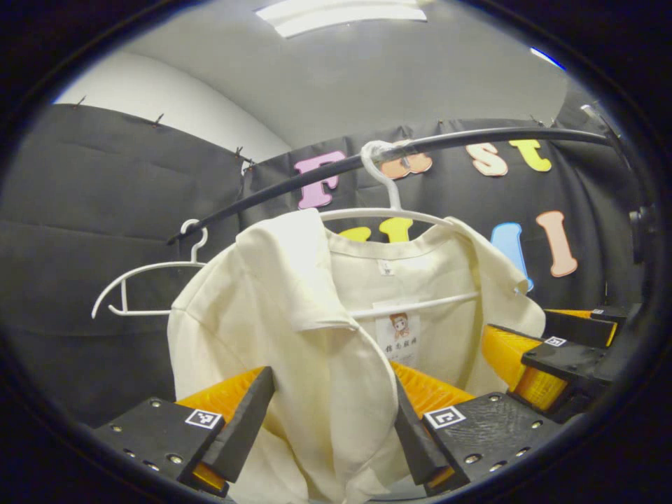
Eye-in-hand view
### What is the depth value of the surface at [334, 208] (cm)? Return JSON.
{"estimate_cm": 99.1}

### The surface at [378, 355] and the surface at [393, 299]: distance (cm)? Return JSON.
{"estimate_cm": 10.5}

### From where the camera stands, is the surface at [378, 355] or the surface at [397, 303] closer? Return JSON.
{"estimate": "surface at [378, 355]"}

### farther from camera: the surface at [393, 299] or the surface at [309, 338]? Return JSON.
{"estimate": "surface at [393, 299]"}

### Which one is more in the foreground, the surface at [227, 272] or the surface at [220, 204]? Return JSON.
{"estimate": "surface at [227, 272]"}

